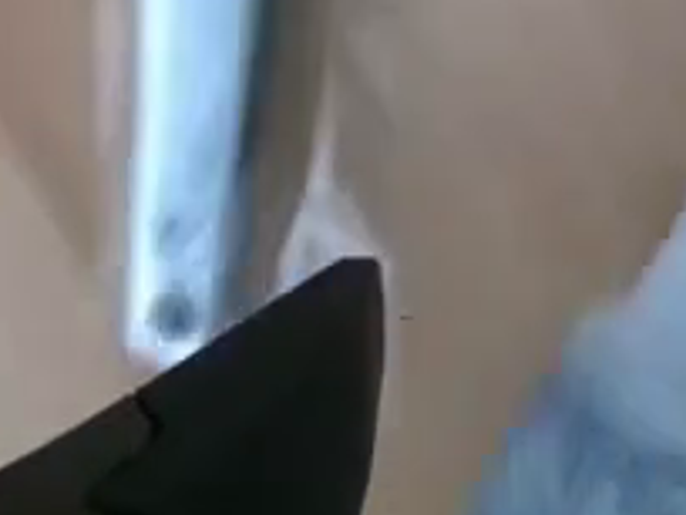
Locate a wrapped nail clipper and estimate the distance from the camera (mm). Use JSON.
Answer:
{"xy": [206, 5], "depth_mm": 123}

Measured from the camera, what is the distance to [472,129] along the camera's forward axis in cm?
12.6

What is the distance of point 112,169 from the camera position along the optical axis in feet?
0.470

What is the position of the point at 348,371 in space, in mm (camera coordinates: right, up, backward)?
(1, -9, -94)

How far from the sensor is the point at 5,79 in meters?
0.146

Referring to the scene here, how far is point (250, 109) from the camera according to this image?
128 mm

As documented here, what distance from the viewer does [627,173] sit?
12.1 centimetres

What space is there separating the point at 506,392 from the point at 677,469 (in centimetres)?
2.4

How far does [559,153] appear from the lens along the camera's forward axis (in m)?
0.123

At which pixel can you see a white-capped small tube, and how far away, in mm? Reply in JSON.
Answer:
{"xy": [654, 395], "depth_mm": 116}

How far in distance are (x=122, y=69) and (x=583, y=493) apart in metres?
0.075

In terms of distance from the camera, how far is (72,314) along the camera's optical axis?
15.1 centimetres

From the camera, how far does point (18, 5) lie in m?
0.142

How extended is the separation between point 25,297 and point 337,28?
0.186ft

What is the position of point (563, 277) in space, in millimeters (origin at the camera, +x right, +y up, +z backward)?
(26, -2, -126)
